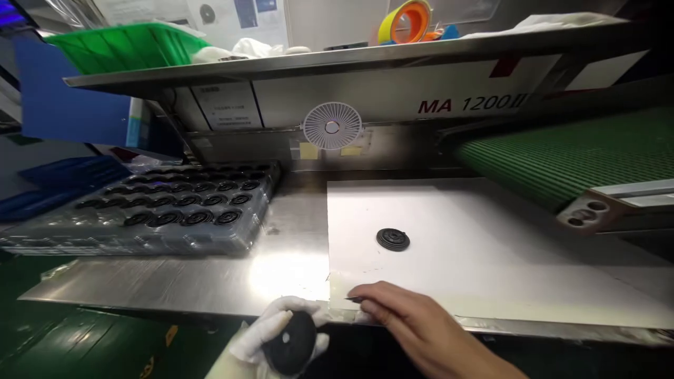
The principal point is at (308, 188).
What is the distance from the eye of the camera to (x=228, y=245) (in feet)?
1.09

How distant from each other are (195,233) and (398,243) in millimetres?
403

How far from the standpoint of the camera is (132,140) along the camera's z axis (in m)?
0.50

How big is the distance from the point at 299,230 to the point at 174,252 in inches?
10.85

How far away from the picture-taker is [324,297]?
266mm

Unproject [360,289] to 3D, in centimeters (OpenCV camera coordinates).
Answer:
(6.3, 16.3, 20.0)

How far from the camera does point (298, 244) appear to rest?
367 millimetres

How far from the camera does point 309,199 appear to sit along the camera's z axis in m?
0.52

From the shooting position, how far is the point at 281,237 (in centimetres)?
38.8

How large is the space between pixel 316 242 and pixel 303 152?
426mm

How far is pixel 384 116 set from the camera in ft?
1.86

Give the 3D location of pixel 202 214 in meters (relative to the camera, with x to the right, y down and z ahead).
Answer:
(-0.252, 0.088, 0.394)

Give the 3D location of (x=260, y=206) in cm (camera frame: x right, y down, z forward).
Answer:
(-12.8, 6.8, 44.3)

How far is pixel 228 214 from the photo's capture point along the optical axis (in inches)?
15.36

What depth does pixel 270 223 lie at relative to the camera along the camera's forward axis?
0.43 m

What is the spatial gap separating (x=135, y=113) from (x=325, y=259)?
2.413 feet

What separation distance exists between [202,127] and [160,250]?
56.8cm
